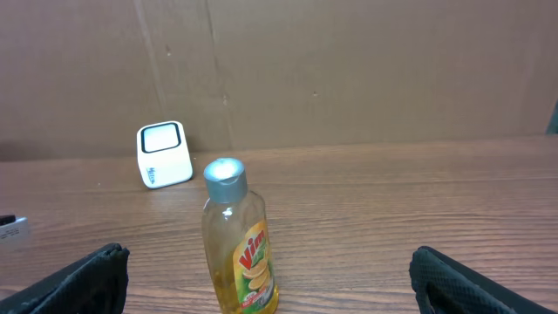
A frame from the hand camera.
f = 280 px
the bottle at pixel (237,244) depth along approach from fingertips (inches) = 3.9
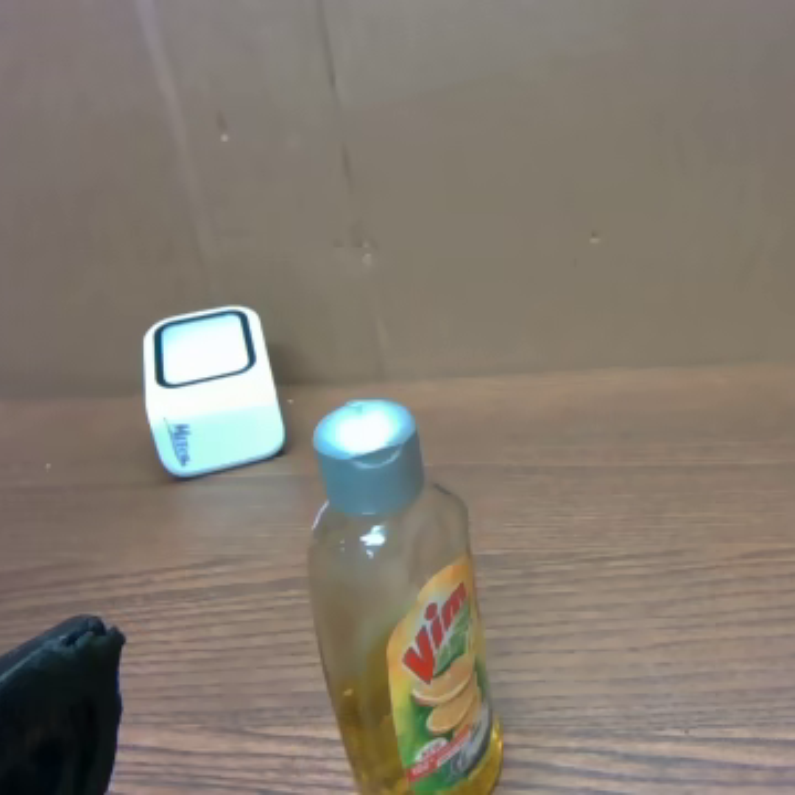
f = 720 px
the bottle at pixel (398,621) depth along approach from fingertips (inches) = 3.9
